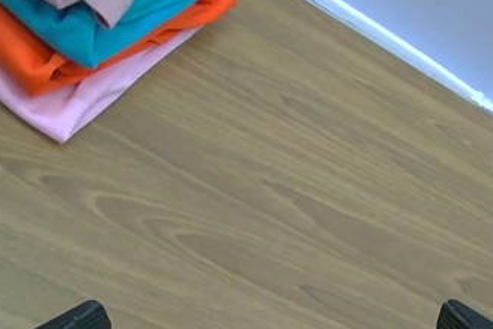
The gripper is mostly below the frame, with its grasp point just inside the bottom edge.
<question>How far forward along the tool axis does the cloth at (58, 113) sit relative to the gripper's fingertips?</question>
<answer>Approximately 22.5 cm.</answer>
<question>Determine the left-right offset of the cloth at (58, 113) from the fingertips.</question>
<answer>Left 14.6 cm.</answer>
